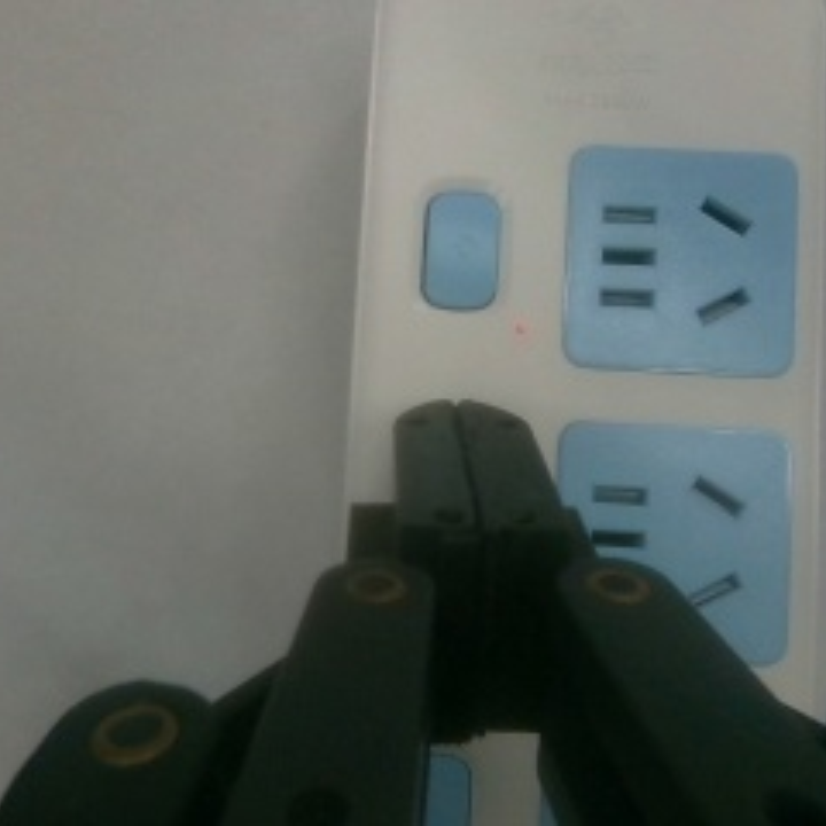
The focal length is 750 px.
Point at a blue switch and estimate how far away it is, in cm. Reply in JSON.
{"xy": [459, 252], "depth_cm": 11.2}
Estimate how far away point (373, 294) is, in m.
0.11
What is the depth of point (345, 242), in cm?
14.3
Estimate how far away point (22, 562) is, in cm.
14.0
